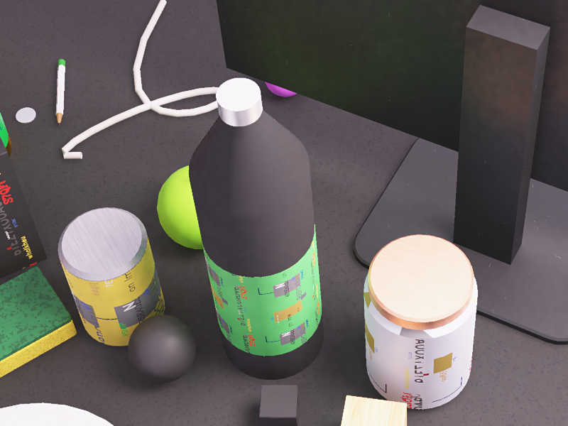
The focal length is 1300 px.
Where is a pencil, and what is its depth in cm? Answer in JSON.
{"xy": [60, 90], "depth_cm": 130.6}
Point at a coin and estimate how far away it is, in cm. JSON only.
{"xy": [25, 115], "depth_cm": 129.6}
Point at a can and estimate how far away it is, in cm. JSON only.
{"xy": [111, 273], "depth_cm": 104.1}
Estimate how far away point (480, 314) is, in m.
1.118
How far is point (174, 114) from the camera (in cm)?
127.9
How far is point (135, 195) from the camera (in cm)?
122.7
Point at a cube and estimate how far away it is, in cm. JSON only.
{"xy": [279, 405], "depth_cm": 104.8}
